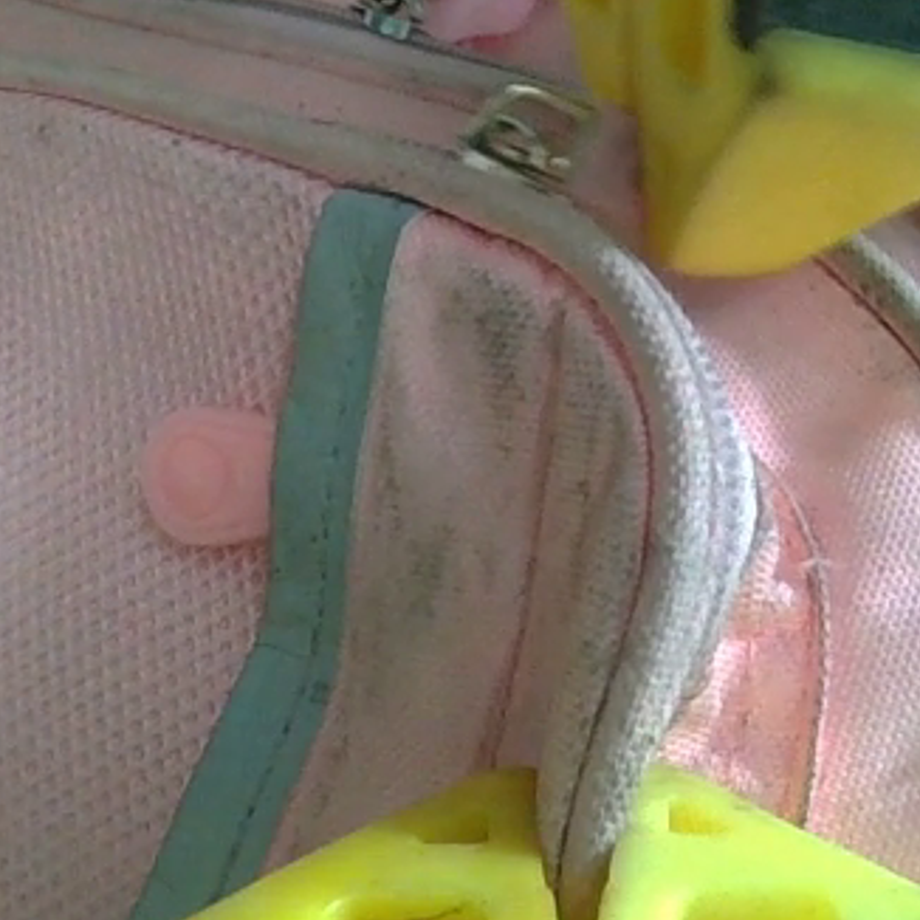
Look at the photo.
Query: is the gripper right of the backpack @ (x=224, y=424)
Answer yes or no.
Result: yes
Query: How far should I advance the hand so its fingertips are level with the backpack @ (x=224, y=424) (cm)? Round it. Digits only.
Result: 3
